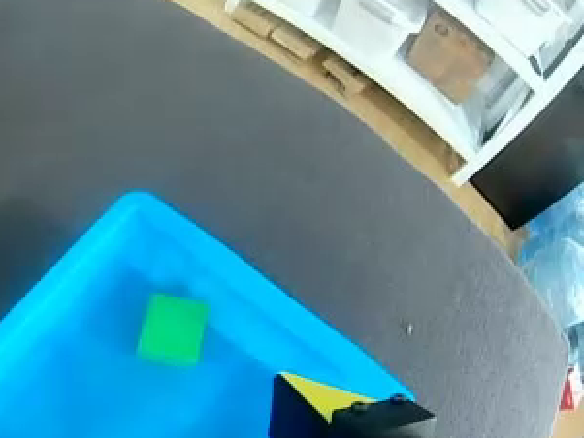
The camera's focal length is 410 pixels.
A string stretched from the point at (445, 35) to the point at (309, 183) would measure 50.6 inches.
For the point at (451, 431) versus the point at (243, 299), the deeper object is the point at (451, 431).
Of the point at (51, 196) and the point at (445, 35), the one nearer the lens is the point at (51, 196).
